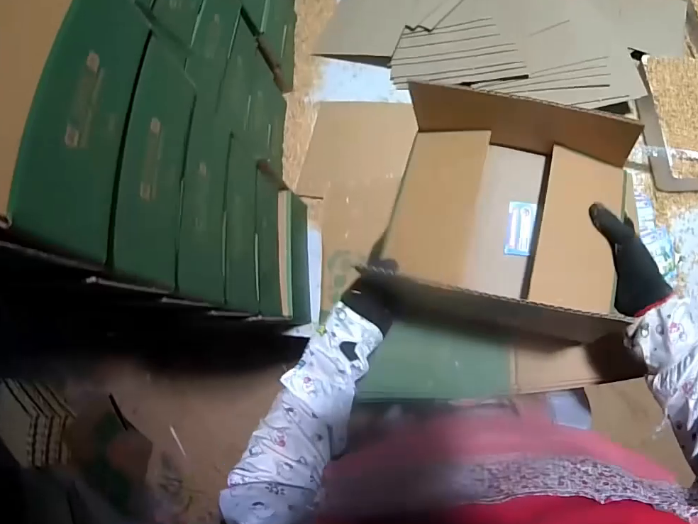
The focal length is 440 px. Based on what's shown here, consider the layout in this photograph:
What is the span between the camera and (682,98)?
527mm

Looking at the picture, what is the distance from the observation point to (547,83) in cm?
61.3

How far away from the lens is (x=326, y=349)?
0.448 metres

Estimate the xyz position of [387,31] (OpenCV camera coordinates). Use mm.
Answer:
(57, -424, 732)

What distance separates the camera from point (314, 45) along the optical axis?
2.596 ft

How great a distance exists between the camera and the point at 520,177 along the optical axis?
444 mm

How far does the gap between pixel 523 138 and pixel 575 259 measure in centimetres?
14.3

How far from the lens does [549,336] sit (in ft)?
1.524

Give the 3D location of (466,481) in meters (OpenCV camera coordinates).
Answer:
(0.068, 0.150, 0.259)

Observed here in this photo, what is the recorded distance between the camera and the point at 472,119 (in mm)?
437

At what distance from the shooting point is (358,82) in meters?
0.762

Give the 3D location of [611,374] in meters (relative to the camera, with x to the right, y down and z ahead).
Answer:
(0.357, 0.176, 0.525)

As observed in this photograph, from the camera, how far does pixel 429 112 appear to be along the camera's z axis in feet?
1.496
